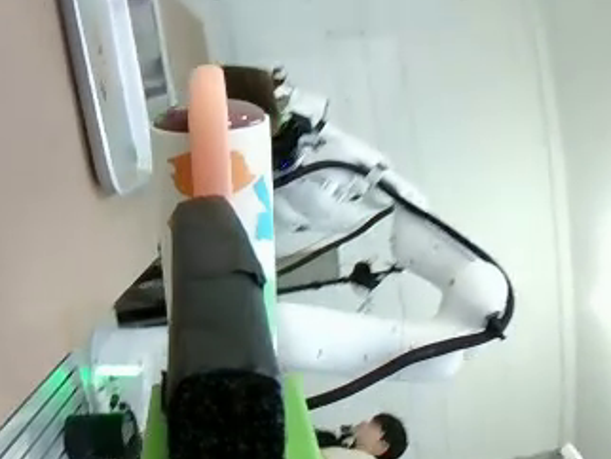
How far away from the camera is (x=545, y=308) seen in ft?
13.578

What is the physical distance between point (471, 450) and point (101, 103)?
13.086 feet

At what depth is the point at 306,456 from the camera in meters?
0.117

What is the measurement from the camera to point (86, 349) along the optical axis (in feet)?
3.613

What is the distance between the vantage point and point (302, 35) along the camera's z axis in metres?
3.977

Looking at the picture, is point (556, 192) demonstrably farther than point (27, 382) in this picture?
Yes

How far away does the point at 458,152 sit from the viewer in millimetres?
4044

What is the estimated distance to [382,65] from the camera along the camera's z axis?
13.081ft

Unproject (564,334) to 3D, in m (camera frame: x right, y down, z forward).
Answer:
(1.669, 0.654, 4.153)

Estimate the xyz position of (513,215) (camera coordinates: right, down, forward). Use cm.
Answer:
(127.7, -9.1, 407.6)

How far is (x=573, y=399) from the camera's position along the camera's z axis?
13.325ft

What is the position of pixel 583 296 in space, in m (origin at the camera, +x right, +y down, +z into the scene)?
(1.633, 0.379, 3.782)

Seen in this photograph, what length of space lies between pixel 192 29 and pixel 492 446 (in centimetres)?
320.8

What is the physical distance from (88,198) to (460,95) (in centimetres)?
345.7

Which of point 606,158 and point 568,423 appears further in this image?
point 568,423

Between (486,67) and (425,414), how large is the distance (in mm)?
2193

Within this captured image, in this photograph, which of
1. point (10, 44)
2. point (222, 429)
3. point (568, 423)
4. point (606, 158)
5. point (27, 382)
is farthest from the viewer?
point (568, 423)

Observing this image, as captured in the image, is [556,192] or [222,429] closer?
[222,429]

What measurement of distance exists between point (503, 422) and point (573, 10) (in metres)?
2.570

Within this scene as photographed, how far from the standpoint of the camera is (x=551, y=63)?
3766mm

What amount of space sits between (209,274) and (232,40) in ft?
13.324

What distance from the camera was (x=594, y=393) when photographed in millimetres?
3684

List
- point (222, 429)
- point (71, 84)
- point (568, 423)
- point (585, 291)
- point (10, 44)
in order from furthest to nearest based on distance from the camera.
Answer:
point (568, 423) > point (585, 291) > point (71, 84) > point (10, 44) > point (222, 429)
